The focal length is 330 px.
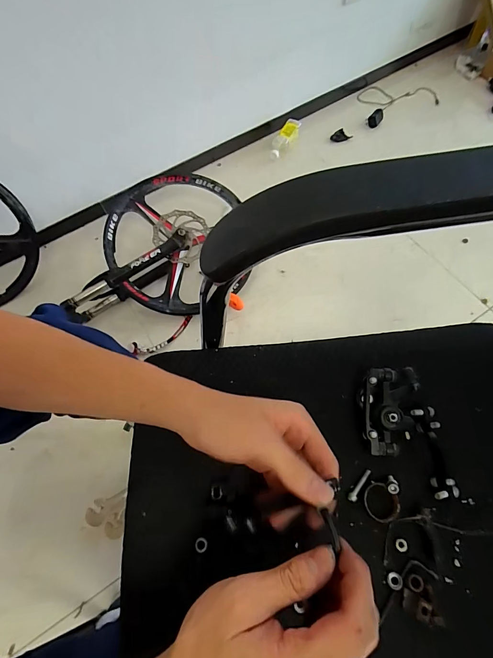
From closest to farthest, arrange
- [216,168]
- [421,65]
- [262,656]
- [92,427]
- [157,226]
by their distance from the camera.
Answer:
[262,656]
[92,427]
[157,226]
[216,168]
[421,65]

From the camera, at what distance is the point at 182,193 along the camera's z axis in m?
1.054

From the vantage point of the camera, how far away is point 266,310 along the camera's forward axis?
0.968m

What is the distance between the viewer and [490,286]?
99.7cm

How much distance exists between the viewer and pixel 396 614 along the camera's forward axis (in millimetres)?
279

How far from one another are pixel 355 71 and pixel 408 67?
0.925 feet

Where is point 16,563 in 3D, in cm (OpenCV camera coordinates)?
(-47.5, 48.4, 69.2)

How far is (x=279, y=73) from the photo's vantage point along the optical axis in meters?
0.990

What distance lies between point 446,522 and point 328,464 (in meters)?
0.165

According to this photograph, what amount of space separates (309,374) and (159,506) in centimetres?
19.8

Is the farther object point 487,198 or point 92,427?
point 92,427

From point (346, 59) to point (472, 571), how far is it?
1.499m

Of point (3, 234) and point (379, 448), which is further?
point (3, 234)

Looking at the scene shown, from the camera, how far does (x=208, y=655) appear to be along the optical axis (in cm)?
18.2

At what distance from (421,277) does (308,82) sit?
0.773 m

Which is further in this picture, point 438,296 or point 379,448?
point 438,296

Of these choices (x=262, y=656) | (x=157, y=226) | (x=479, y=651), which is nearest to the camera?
(x=262, y=656)

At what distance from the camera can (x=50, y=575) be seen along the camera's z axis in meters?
0.685

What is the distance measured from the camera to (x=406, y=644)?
27.0 cm

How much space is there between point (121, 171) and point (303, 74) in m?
0.677

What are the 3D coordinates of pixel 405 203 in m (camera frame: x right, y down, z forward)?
(0.097, -0.077, 0.205)

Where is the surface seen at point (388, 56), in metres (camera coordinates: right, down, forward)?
(0.545, -1.046, 1.286)

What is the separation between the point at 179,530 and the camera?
30.7cm
